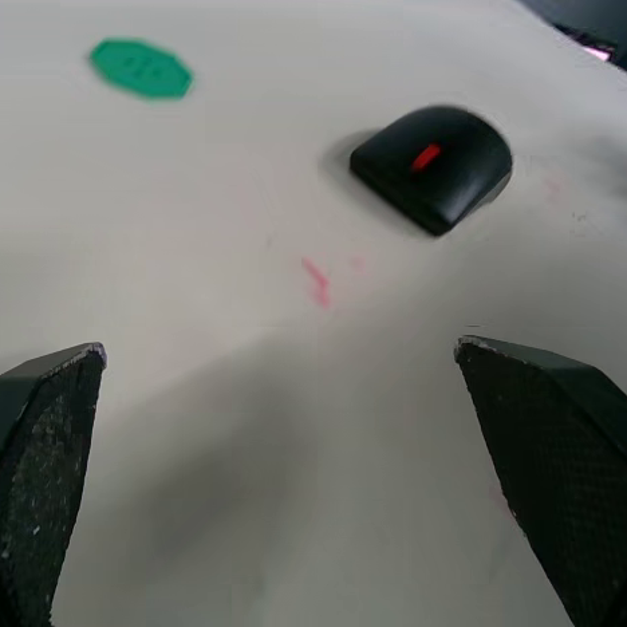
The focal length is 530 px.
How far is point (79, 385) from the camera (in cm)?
8.9
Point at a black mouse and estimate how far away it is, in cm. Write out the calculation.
Location: (438, 164)
Edge pixels: (400, 119), (471, 211)
Span in the image = sqrt((471 - 400)^2 + (211 - 119)^2) = 116 px
Physical span: about 5.9 cm
Distance = focal length * physical span / span in the image = 530 * 5.9 / 116 = 27.0 cm
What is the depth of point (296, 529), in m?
0.13
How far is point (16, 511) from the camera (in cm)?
6.2
